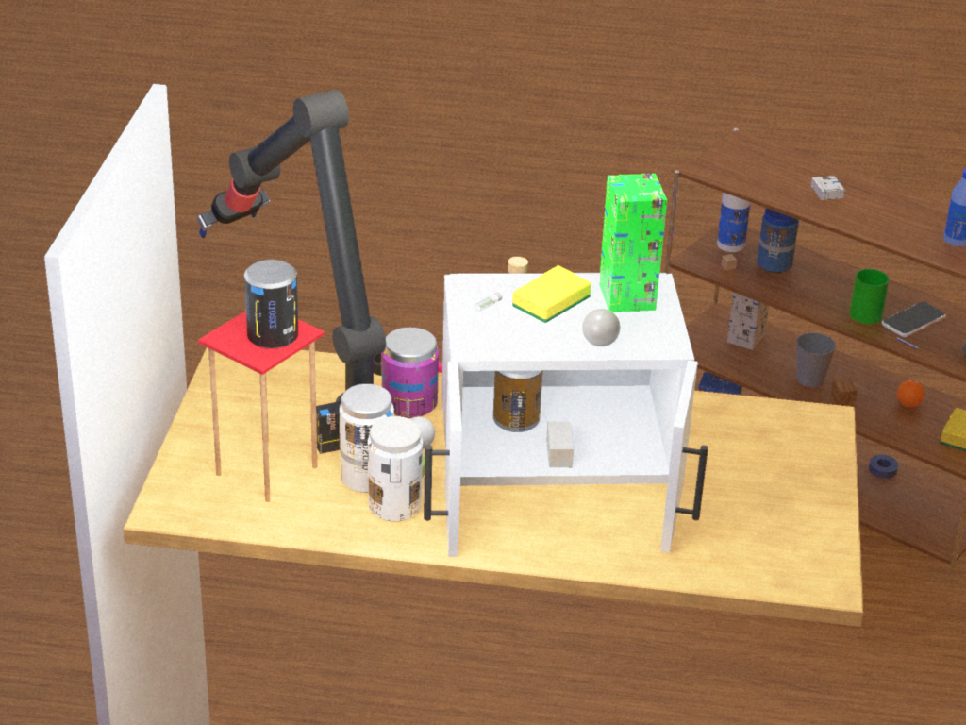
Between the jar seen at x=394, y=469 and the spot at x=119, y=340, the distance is forty-six centimetres.
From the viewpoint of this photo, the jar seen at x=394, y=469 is two hundred seventy-five centimetres away.
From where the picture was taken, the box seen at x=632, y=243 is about two hundred eighty-one centimetres away.
